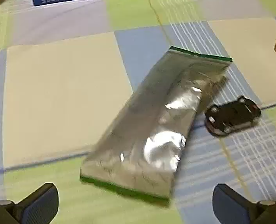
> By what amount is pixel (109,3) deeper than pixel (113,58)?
It's 76 millimeters deeper.
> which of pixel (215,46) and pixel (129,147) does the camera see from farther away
Pixel (215,46) is further away.
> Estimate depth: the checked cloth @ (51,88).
318 millimeters.
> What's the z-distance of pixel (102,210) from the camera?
239 millimeters.
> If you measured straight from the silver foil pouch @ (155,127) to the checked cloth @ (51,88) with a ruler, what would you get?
Close to 142 millimeters.
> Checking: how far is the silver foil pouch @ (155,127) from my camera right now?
It's about 241 millimeters away.
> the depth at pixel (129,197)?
Maybe 248 millimeters.
